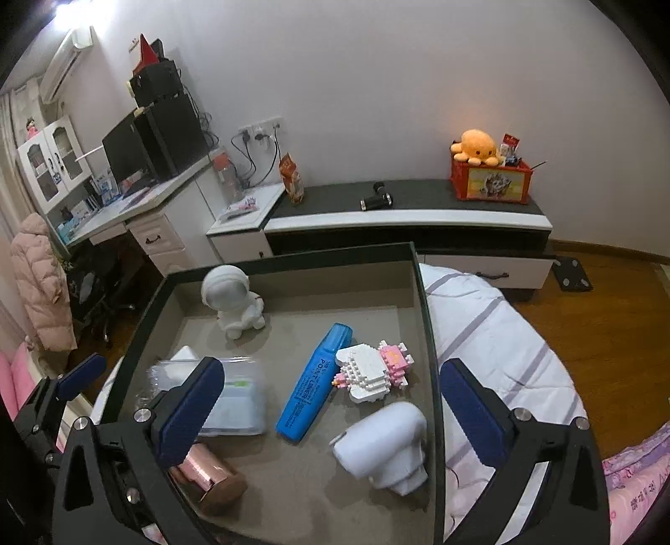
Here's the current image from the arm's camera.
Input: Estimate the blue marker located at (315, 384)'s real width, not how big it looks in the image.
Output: approximately 2.6 centimetres
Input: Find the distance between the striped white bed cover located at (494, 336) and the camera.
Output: approximately 19.1 centimetres
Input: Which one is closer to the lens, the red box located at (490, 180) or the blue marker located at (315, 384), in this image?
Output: the blue marker
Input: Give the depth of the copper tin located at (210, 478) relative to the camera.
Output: approximately 12.0 centimetres
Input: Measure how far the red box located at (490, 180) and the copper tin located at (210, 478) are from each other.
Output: approximately 111.1 centimetres
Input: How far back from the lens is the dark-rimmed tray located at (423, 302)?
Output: approximately 17.5 centimetres
